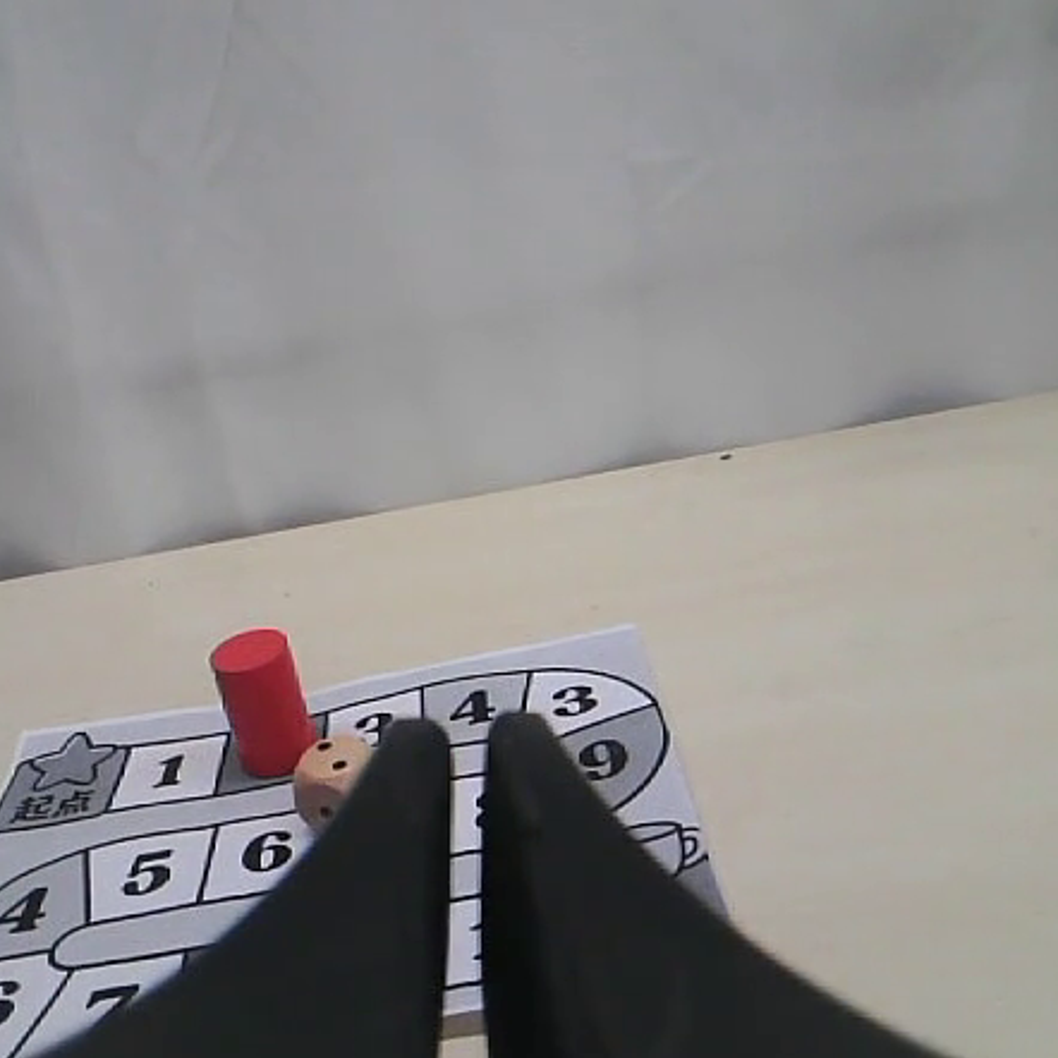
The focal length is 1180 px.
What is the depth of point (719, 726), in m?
0.48
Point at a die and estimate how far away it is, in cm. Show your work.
Pixel: (331, 764)
Endpoints: (300, 812), (349, 735)
Span in the image = √((349 − 300)² + (812 − 735)²) = 91 px
Real span ≈ 3.5 cm
Distance from the camera = focal length × real span ÷ span in the image = 1180 × 3.5 ÷ 91 = 45.4 cm
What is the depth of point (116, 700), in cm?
58.9
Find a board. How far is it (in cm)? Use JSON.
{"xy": [130, 838], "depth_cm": 48.5}
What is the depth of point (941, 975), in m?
0.35
